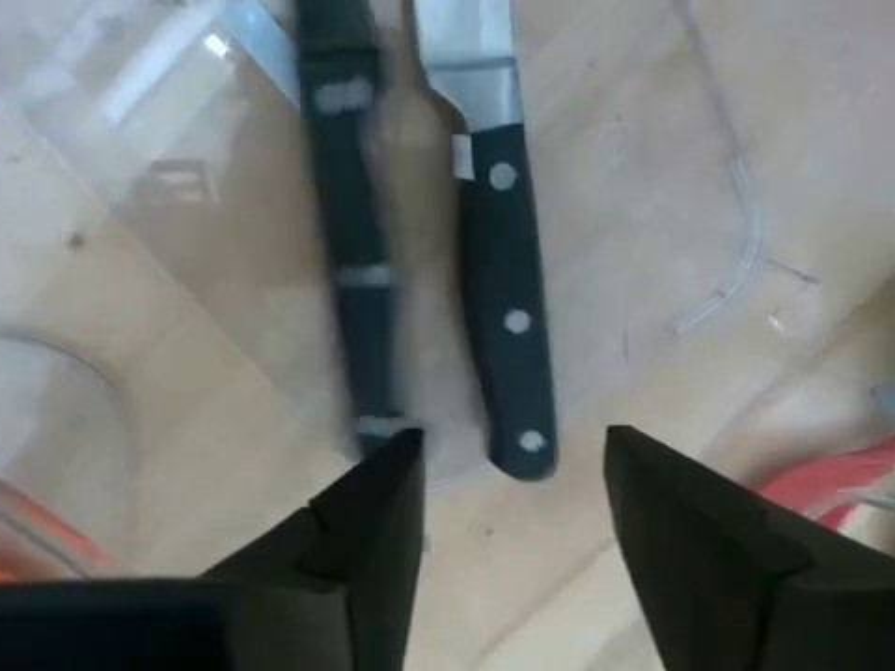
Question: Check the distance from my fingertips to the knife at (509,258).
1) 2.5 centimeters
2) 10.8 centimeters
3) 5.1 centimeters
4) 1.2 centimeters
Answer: 3

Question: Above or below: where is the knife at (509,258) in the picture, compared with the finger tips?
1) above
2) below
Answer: 1

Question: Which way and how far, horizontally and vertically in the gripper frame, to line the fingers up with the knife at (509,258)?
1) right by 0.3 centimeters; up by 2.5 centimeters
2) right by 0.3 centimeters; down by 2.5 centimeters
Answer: 1

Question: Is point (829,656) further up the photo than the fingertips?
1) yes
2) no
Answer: 2

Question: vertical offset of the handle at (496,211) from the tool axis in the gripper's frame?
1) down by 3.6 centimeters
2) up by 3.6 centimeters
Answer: 2

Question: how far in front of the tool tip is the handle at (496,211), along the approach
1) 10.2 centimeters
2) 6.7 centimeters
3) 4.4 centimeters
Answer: 3

